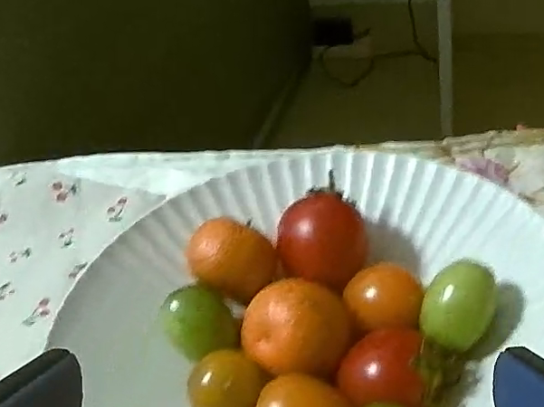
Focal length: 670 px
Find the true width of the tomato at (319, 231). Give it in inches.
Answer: 1.4
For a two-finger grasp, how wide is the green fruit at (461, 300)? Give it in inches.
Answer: 1.1
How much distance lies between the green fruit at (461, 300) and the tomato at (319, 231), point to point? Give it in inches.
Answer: 2.5
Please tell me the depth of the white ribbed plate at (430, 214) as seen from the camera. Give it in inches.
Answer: 11.4
